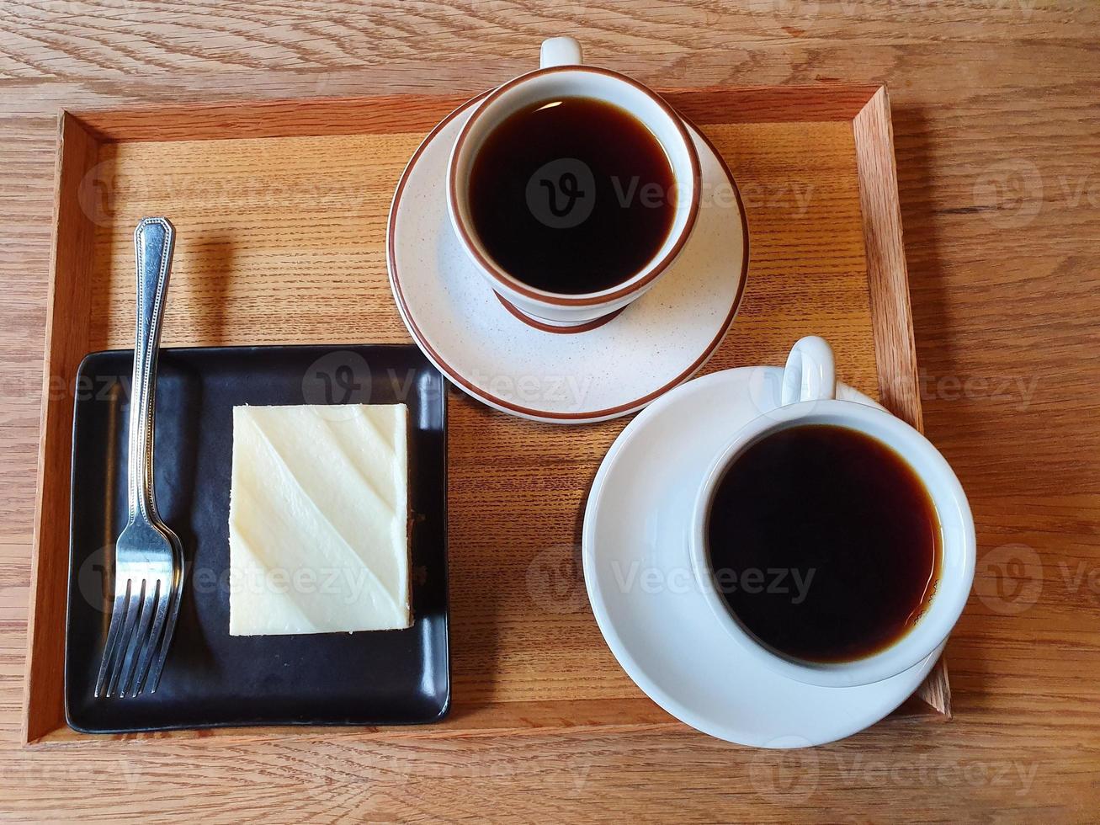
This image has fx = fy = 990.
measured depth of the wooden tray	428 mm
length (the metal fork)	189 mm
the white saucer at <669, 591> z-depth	374 mm
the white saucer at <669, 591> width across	133 mm
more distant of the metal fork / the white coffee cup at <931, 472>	the metal fork
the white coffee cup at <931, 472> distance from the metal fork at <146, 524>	296 mm
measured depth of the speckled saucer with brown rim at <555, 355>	397 mm
